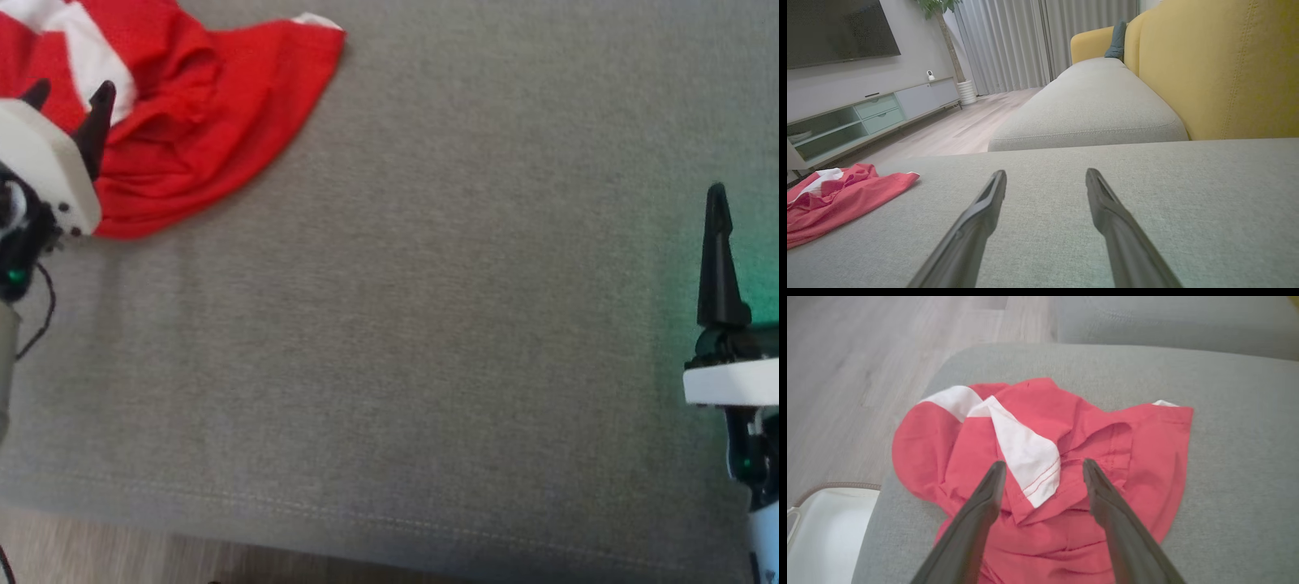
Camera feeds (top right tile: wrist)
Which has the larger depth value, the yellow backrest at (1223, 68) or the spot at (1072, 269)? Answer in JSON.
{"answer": "yellow backrest at (1223, 68)"}
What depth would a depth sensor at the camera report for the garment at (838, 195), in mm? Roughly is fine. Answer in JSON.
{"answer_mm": 275}
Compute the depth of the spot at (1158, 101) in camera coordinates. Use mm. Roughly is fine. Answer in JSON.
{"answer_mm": 582}
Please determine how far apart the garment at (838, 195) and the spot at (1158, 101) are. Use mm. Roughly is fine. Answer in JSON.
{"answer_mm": 746}
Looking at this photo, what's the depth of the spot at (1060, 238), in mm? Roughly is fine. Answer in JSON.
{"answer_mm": 172}
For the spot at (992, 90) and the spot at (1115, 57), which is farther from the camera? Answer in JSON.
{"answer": "spot at (992, 90)"}
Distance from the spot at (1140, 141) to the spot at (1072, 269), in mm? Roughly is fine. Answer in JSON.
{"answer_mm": 411}
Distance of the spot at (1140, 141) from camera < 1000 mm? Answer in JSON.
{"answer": true}
